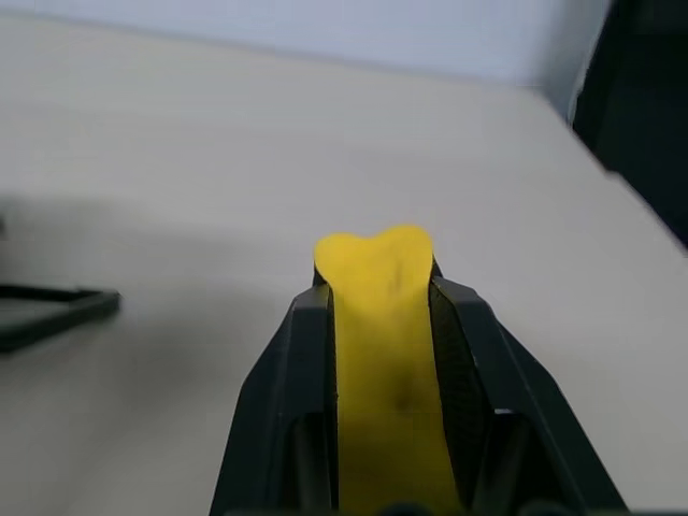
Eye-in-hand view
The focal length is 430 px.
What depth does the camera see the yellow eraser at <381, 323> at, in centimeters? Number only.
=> 9.2
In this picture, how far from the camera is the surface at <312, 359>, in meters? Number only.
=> 0.067
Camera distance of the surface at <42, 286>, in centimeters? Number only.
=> 20.0
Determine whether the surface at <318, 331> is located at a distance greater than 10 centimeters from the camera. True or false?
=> false
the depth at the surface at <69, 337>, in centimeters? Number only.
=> 17.9
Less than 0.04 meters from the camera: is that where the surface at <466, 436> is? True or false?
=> false
